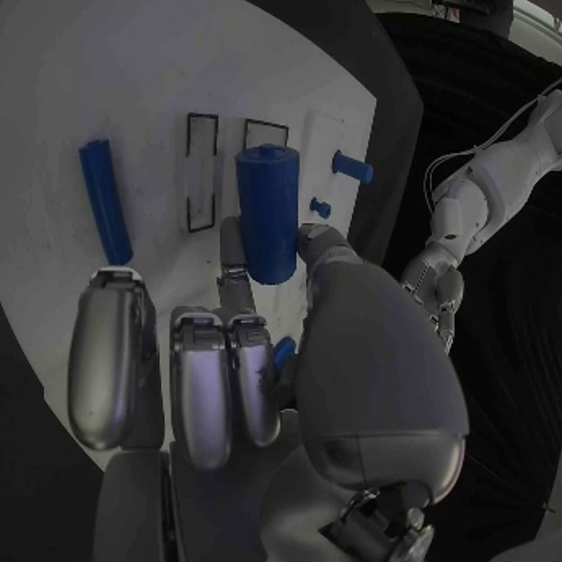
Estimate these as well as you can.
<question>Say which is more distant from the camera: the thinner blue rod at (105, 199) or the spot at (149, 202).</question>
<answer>The spot at (149, 202), by depth.</answer>
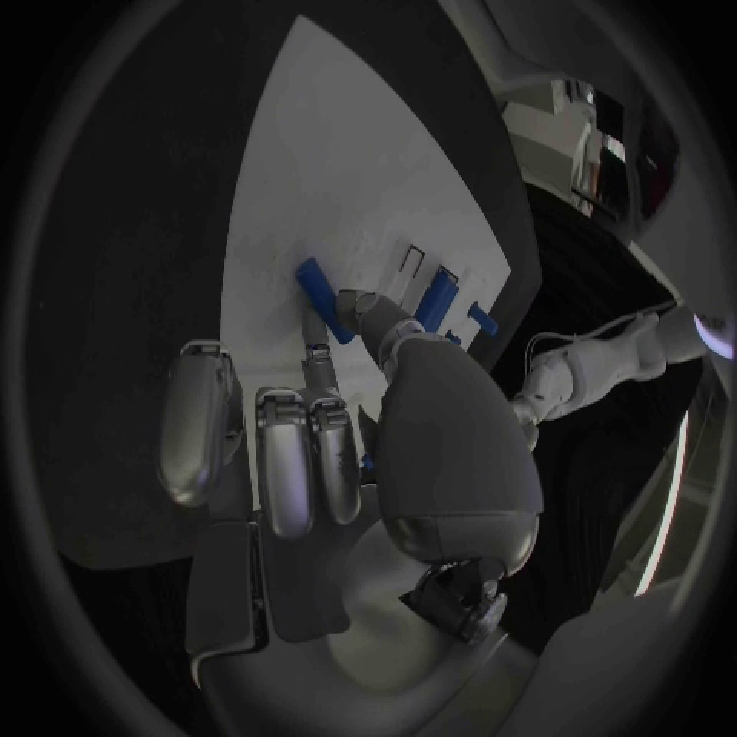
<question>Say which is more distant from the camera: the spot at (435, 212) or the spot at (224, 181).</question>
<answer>The spot at (435, 212), by depth.</answer>
